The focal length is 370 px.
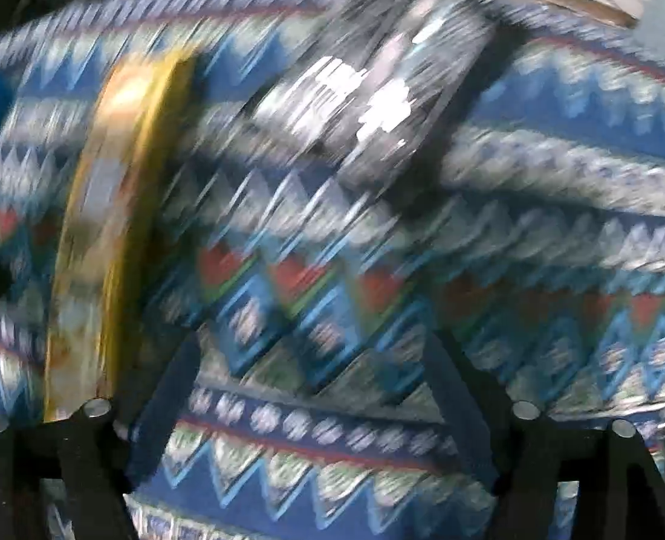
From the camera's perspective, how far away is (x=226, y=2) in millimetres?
160

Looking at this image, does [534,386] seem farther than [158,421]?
Yes

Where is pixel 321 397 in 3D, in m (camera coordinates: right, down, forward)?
(-0.004, 0.053, 0.148)

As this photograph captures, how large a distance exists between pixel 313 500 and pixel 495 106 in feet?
0.65

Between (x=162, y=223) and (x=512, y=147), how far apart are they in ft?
0.55

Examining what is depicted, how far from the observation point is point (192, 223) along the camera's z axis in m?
0.16

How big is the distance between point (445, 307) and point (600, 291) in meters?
0.08

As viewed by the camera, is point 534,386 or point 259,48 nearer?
point 534,386

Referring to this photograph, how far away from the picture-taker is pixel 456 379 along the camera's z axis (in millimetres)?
88

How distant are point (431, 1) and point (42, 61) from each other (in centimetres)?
26.0

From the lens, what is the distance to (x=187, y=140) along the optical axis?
0.533 feet

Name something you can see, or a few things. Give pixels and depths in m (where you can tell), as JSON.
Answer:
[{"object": "yellow pack", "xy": [107, 235], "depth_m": 0.130}, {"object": "black bag", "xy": [386, 90]}]

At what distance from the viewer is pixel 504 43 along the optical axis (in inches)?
5.74

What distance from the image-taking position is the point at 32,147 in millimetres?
162

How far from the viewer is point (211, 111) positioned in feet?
0.54

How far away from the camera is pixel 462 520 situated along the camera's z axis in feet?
0.44

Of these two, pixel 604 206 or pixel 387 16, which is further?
pixel 604 206

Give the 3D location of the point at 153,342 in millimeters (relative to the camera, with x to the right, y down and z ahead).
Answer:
(-81, 34, 155)
